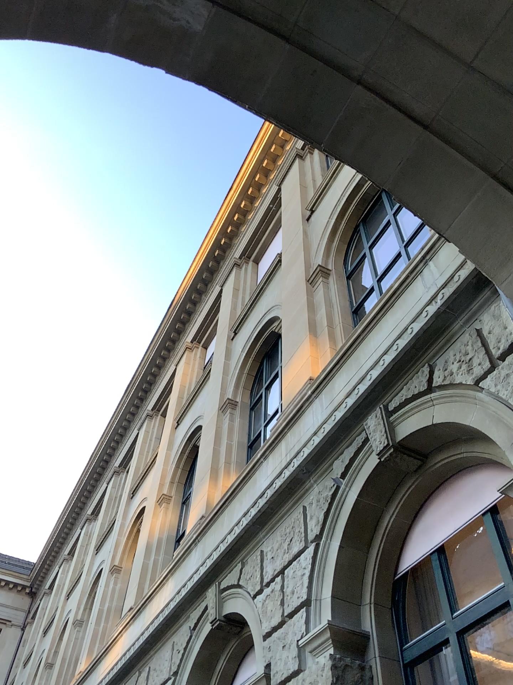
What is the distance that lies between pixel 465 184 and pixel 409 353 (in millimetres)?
2362

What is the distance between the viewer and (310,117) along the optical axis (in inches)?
115

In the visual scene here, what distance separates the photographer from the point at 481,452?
13.9 ft

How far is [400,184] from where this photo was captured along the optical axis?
294cm

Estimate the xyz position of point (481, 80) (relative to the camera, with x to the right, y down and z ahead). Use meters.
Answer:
(1.04, -1.18, 2.64)

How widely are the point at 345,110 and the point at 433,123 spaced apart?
0.44 m

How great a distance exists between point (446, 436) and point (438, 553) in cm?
95

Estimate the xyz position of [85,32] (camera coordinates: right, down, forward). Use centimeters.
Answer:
(-67, -120, 225)

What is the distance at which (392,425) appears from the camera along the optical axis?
482cm

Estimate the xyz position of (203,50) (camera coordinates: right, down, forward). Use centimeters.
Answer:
(-24, -129, 259)

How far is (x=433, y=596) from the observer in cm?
439

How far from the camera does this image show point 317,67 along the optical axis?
280 cm

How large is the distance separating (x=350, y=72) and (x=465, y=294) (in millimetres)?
2209

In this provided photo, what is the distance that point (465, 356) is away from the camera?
14.0 ft

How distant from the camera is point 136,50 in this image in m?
2.45

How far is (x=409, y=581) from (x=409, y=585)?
4cm

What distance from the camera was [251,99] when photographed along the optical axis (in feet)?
9.30
